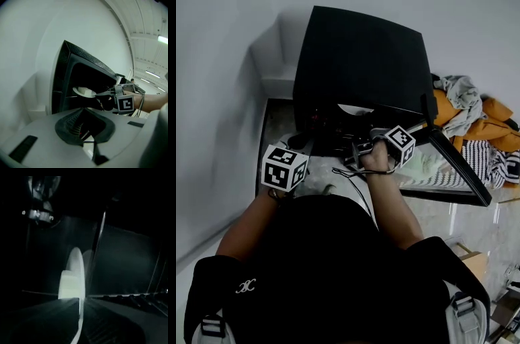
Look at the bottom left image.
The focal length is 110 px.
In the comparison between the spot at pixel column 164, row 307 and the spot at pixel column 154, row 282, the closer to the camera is the spot at pixel column 164, row 307.
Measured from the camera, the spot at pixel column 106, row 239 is 38 centimeters away.
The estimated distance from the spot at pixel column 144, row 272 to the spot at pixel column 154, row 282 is 10 centimeters.
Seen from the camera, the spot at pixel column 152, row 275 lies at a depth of 49 centimeters.
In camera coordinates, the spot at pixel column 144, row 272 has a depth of 47 centimeters.
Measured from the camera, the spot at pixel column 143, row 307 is 43 centimeters away.
